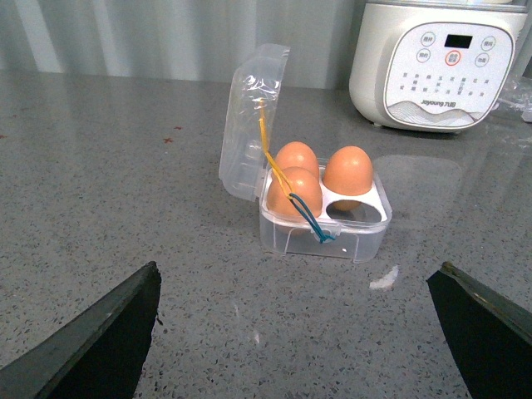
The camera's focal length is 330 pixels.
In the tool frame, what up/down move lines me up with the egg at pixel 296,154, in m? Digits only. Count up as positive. -0.030
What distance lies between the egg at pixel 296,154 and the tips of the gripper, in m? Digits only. 0.179
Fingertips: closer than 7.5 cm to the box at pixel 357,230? no
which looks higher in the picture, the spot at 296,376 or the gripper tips the gripper tips
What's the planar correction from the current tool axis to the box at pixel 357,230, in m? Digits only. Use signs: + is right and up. (0.056, -0.062)
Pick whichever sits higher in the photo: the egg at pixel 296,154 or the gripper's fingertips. the egg at pixel 296,154
